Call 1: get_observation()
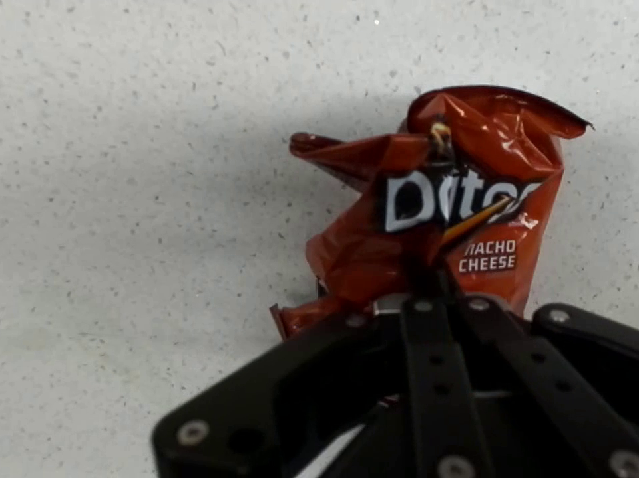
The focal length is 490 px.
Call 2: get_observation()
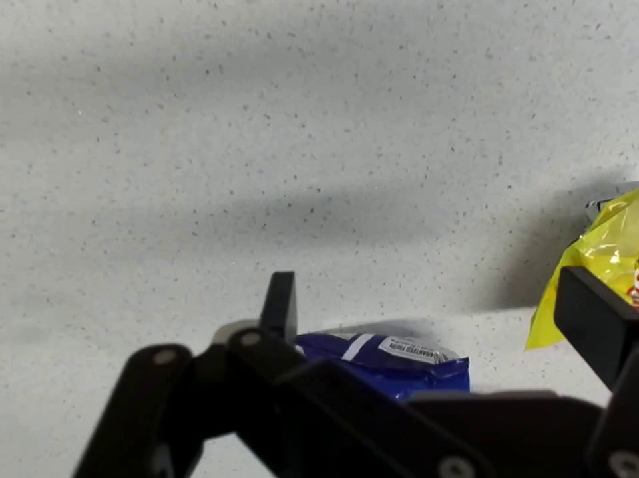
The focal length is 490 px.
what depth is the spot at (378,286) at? 31.3 cm.
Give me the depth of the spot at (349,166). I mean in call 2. 27.1 cm.
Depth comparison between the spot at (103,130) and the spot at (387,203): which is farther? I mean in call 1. The spot at (103,130).
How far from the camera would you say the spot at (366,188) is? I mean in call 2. 27.8 cm.
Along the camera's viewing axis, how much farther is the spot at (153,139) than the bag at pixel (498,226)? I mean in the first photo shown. 6.6 cm.
